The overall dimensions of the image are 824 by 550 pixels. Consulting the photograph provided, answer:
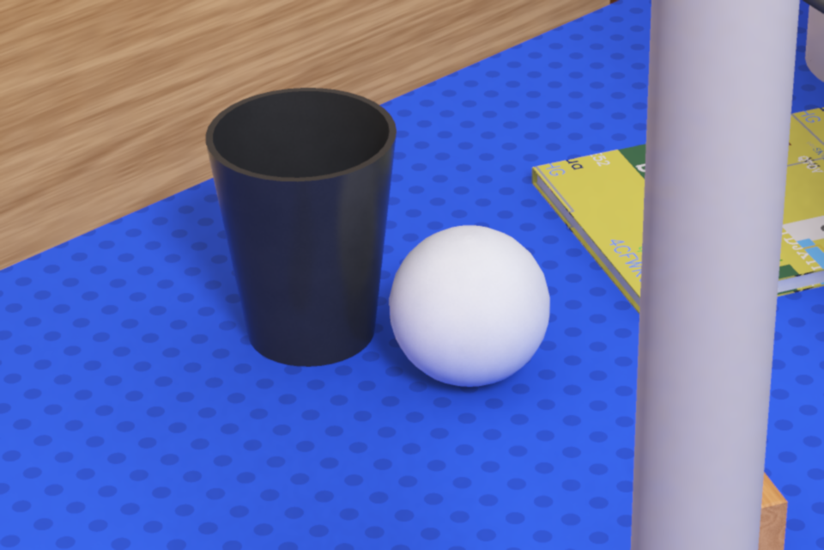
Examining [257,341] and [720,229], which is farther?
[257,341]

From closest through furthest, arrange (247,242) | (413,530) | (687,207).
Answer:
(687,207), (413,530), (247,242)

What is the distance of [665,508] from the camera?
0.515 m

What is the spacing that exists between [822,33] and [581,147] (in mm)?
145

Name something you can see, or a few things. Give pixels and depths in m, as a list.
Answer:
- cup (305, 223): 0.952 m

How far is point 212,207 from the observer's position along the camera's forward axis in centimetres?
111.4

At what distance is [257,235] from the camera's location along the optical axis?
96.2cm

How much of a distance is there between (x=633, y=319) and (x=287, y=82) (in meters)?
0.549

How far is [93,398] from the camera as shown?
0.986m

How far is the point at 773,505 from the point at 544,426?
13.4cm

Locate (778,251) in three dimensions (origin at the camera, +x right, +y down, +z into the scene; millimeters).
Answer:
(76, -5, 486)

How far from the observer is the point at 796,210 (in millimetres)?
1083

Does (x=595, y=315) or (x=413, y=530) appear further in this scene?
(x=595, y=315)

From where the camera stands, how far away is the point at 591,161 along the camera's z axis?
1.125m

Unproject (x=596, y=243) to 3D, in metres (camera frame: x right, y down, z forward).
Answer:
(0.083, -0.014, 1.062)

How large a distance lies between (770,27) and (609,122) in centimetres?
72.6

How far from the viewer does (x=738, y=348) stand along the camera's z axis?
0.490 m

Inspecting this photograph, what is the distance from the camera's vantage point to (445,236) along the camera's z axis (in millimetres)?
964
